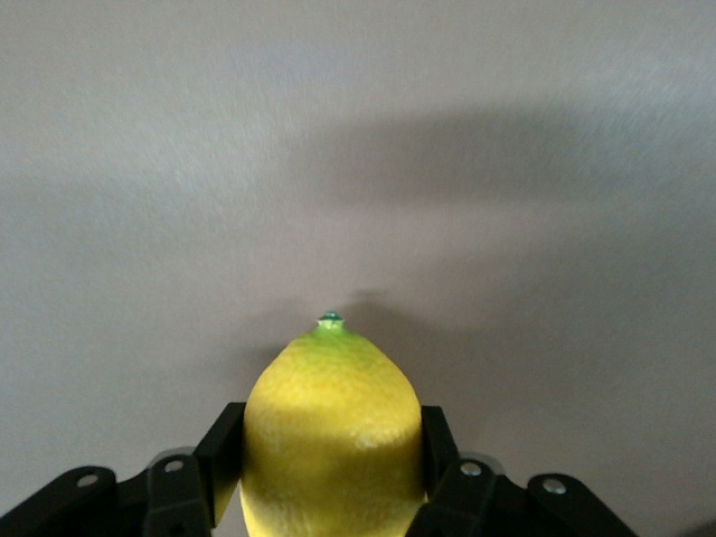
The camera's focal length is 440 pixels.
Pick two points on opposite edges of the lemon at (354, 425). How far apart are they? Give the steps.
True size: about 5.5 cm
Endpoints: (244, 425), (422, 425)
Size in pixels = 422 - 244 = 178 px
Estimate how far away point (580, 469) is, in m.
0.188
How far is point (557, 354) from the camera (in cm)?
17.4
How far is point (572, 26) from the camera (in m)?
0.144
